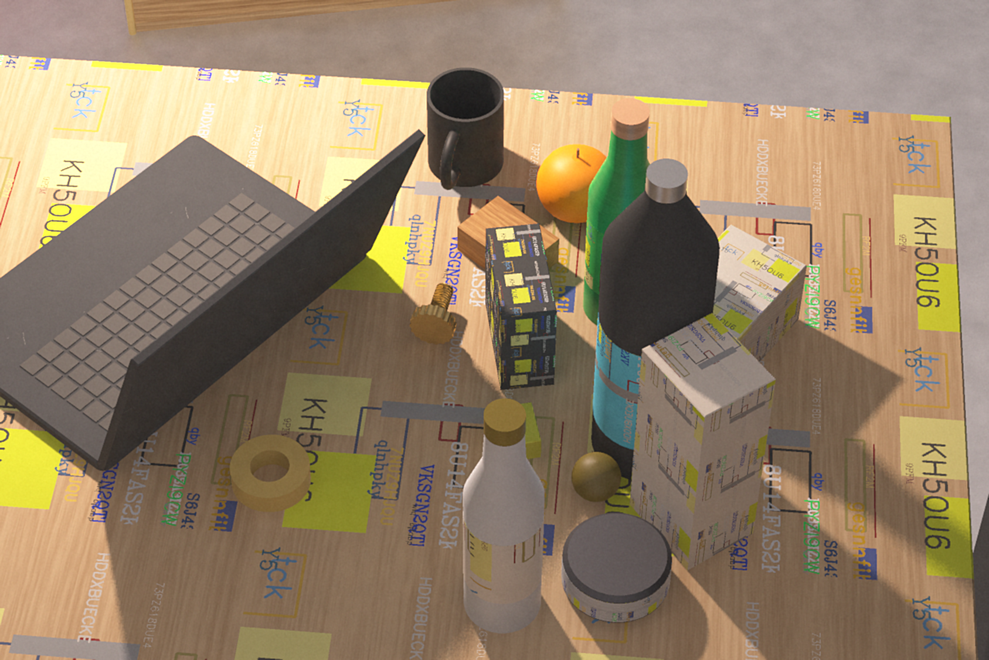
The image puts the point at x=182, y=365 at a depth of 1.89 metres.
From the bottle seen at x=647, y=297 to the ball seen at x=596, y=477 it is 0.19 metres.
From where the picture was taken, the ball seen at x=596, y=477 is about 1.92 metres away.
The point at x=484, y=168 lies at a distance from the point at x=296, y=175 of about 0.17 metres.
